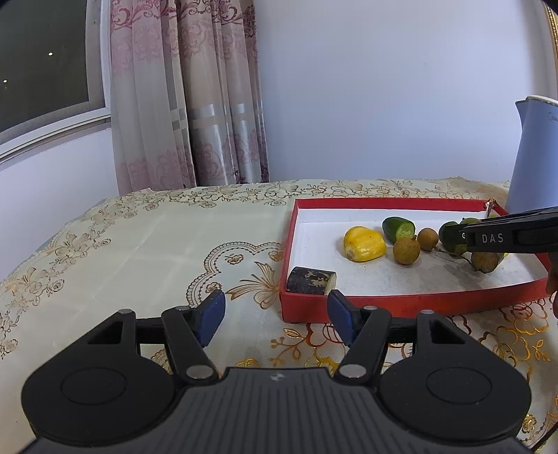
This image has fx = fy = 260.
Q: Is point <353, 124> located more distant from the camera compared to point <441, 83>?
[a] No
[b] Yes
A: [b] Yes
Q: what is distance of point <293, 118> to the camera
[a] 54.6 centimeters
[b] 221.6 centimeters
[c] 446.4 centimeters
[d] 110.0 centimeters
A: [d] 110.0 centimeters
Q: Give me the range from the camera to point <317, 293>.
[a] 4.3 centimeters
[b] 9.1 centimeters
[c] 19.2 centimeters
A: [c] 19.2 centimeters
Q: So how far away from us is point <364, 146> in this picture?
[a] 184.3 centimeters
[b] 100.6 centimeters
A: [b] 100.6 centimeters
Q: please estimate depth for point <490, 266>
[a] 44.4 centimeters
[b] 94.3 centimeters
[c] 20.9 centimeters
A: [c] 20.9 centimeters
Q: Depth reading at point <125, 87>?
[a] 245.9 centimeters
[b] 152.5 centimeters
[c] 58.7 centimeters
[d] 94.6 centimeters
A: [c] 58.7 centimeters
